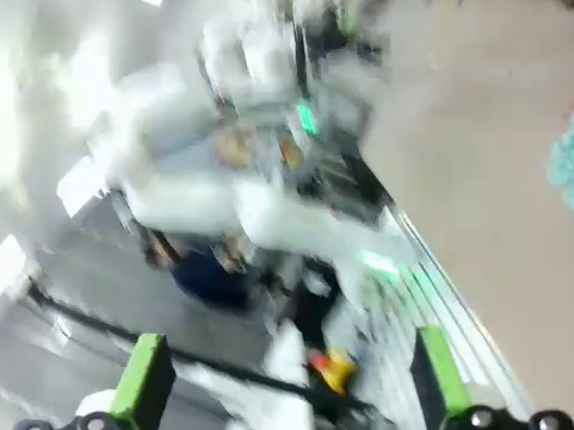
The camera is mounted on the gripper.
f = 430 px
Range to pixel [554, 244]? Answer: Measured from the camera, pixel [554, 244] is 16.0 inches away.
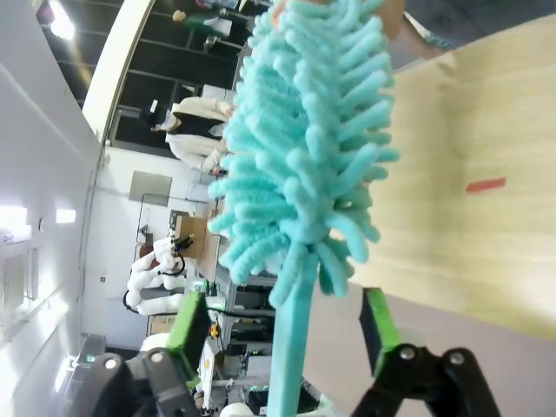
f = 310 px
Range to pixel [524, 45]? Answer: Measured from the camera, pixel [524, 45] is 5.5 inches away.
